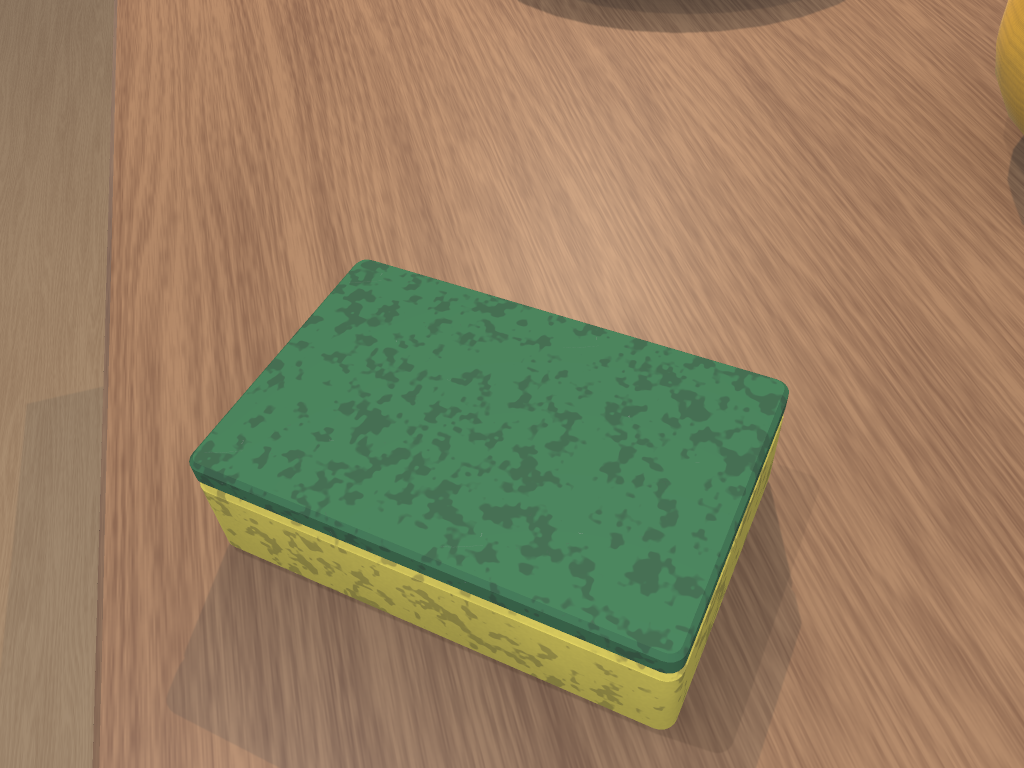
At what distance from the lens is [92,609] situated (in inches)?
40.70

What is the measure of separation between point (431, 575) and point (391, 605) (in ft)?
0.07

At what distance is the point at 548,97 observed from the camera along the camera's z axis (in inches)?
12.30

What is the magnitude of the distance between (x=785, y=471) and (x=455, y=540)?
8.1cm

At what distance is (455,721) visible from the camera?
0.581ft

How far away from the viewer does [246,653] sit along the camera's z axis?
189 millimetres

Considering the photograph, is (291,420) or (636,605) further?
(291,420)

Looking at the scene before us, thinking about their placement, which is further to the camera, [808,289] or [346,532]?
[808,289]

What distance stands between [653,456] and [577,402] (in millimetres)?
19

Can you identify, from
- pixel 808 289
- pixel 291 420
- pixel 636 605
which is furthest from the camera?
pixel 808 289

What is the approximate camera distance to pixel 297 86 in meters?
0.33

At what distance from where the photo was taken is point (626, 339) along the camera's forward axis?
198mm

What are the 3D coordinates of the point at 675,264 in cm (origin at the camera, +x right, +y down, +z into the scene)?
(4.3, -3.2, 25.6)

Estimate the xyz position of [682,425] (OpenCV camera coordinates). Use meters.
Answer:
(0.032, 0.008, 0.182)

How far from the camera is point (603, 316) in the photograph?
0.24 meters

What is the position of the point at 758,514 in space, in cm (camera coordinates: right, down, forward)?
(5.2, 2.7, 20.3)

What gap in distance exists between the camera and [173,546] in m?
0.21

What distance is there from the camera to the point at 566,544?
0.17 meters

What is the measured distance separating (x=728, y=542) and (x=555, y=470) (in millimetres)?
33

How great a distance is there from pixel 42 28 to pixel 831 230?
6.703 feet

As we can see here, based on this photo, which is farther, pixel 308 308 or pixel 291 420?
pixel 308 308

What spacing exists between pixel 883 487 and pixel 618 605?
79 mm

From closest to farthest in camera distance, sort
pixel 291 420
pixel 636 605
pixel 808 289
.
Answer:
pixel 636 605 < pixel 291 420 < pixel 808 289
